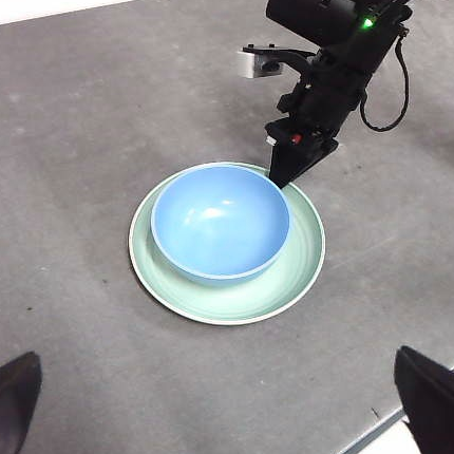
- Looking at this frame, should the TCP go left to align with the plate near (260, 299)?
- No
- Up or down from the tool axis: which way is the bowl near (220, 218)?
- Down
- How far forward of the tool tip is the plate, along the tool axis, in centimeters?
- 32.1 centimetres
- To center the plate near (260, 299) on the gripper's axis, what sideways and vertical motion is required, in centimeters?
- 3.8 centimetres to the right, 14.3 centimetres down
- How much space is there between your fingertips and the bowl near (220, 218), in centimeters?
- 41.1 centimetres
